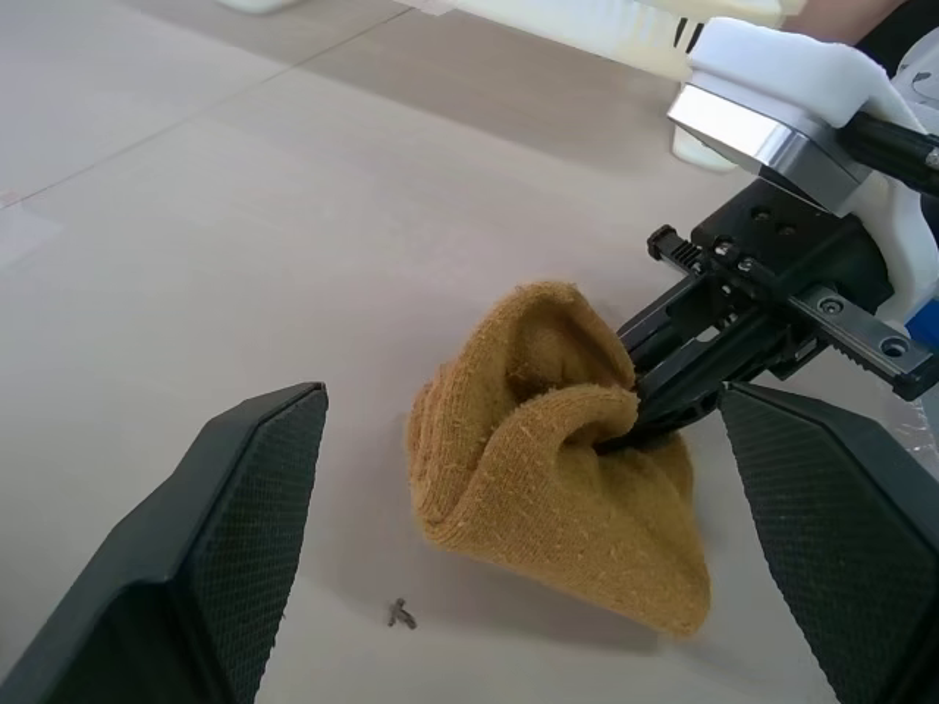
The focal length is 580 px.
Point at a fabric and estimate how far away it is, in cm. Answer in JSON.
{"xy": [514, 490], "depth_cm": 13.1}
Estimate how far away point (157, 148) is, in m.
0.28
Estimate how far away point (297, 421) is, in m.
0.09
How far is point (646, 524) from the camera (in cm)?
15.5
